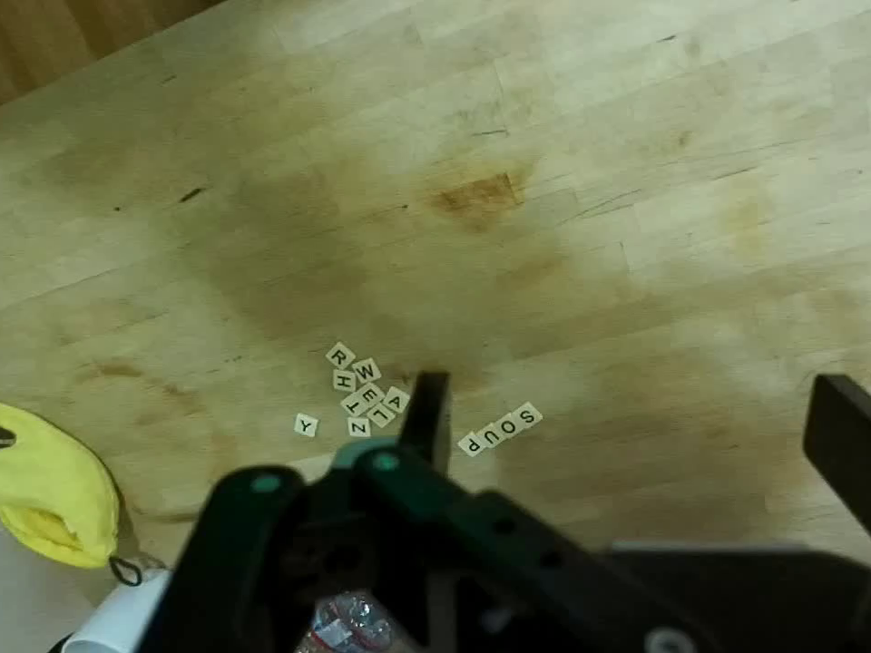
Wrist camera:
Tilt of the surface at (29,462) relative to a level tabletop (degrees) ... 41
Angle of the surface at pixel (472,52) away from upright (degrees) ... 90
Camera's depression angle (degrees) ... 60
